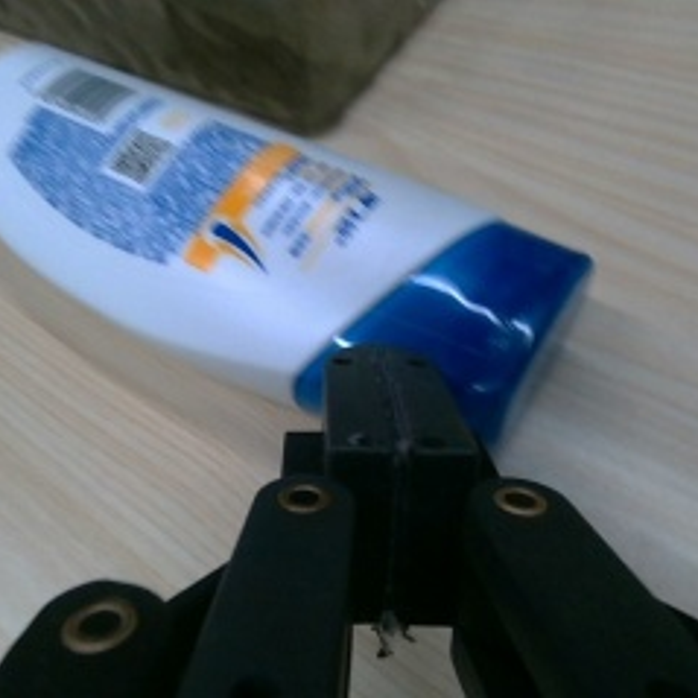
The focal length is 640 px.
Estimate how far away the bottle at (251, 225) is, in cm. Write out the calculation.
Real size ≈ 5.4 cm
Opposite edges: (198, 364), (286, 138)
Size in the image = √((286 − 198)² + (364 − 138)²) = 243 px
Distance from the camera = focal length × real size ÷ size in the image = 640 × 5.4 ÷ 243 = 14.2 cm
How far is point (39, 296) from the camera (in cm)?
17.5
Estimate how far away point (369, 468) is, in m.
0.08
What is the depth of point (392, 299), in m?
0.11
